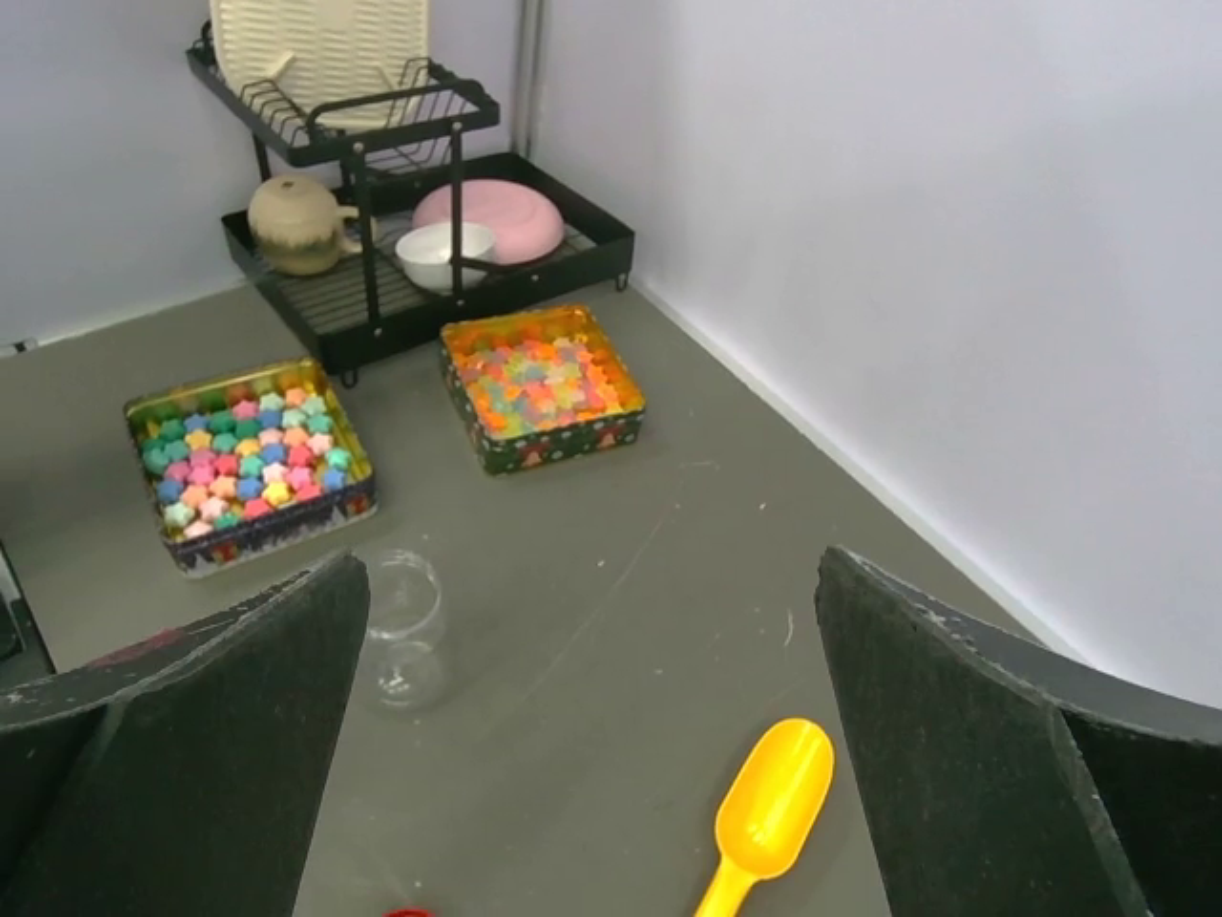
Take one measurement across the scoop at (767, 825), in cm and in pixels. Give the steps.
Physical size ≈ 6.0 cm
Opposite edges: (722, 803), (802, 843)
Size in pixels = √((802 - 722)² + (843 - 803)²) = 89 px
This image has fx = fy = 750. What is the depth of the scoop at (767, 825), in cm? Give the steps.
Distance = focal length × physical size / size in pixels = 750 × 6.0 / 89 = 50.6 cm
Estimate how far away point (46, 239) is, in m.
0.764
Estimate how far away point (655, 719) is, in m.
0.602
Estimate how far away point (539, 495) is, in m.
0.727
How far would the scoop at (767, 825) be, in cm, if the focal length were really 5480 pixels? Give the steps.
Distance = focal length × physical size / size in pixels = 5480 × 6.0 / 89 = 369.4 cm
